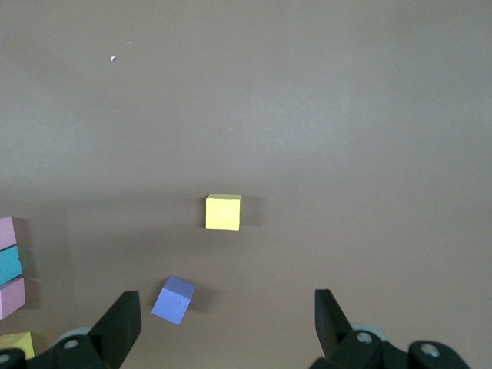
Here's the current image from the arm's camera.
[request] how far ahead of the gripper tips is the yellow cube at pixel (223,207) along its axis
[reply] 0.395 m
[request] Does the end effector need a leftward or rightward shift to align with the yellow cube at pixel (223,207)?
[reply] left
